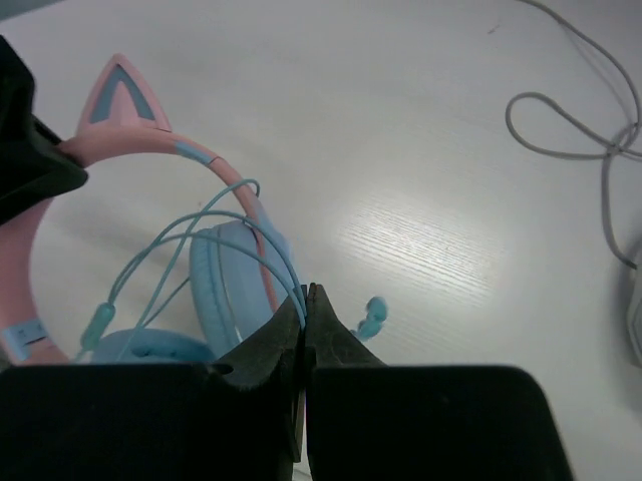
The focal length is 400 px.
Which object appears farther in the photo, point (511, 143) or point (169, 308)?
point (511, 143)

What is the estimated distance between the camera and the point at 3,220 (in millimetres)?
200

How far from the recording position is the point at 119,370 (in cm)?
3.3

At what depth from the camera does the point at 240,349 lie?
87 mm

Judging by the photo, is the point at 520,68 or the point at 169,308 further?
the point at 520,68

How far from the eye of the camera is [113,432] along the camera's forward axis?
0.030 metres

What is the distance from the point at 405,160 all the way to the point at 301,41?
0.180m

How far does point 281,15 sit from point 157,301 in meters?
0.340

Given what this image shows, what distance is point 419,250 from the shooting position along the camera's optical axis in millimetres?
393

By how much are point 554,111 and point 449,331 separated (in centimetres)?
27.2

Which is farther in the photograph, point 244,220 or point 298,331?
point 244,220

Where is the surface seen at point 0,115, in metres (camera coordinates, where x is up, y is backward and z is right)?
(0.047, -0.145, -0.119)

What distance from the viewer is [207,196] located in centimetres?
39.6

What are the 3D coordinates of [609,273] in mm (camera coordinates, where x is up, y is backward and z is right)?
(-30, -394, 288)

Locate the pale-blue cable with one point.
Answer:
(276, 241)

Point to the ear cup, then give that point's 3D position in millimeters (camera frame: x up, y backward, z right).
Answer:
(236, 281), at (-20, -210, -46)

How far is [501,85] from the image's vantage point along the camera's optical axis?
1.436 ft

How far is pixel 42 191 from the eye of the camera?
21.3 centimetres

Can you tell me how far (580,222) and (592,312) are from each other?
9.1 cm
